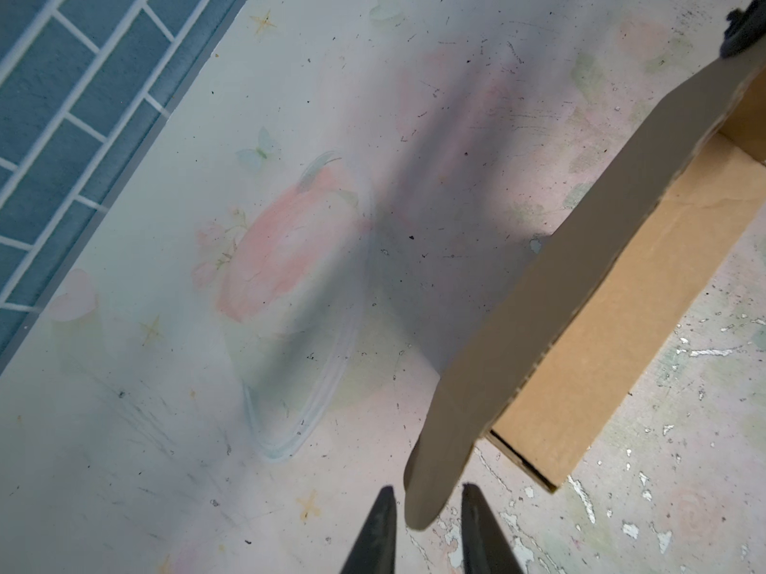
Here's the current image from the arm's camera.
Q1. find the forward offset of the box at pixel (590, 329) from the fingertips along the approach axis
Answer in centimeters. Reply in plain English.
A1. 4.7 cm.

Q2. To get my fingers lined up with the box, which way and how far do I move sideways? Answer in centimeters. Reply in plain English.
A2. 6.5 cm right, roughly.

